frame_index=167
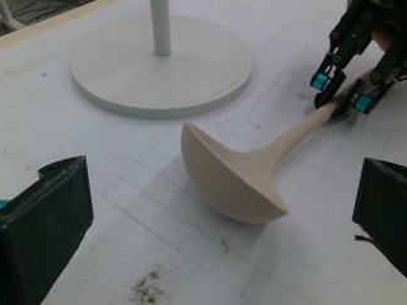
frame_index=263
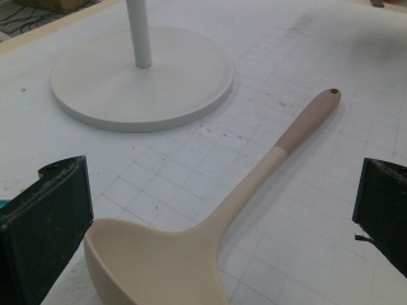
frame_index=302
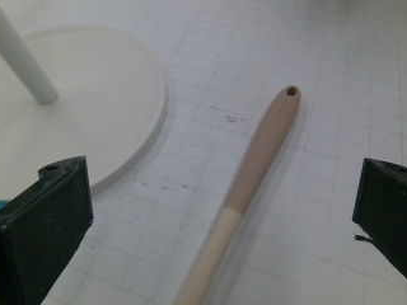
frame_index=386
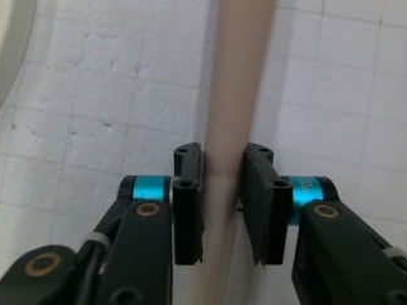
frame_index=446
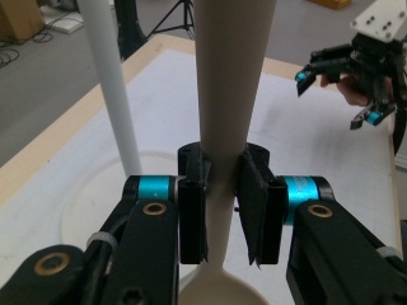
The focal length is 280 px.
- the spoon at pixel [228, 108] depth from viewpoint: 8.1 cm
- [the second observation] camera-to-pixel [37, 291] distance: 6.4 cm
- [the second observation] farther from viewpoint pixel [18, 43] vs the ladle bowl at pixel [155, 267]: pixel [18, 43]
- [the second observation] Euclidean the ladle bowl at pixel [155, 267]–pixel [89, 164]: 10.7 cm
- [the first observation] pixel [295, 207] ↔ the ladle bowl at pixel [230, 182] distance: 8.0 cm
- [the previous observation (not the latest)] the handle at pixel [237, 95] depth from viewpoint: 8.7 cm
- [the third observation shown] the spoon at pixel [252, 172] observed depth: 19.8 cm
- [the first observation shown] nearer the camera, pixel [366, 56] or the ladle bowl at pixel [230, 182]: the ladle bowl at pixel [230, 182]
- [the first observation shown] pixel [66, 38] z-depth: 35.8 cm
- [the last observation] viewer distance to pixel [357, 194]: 41.8 cm
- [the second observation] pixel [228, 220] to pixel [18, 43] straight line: 37.4 cm
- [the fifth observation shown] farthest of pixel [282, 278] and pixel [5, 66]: pixel [5, 66]
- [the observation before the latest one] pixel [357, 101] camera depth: 11.5 cm
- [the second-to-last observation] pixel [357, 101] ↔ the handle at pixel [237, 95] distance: 6.0 cm
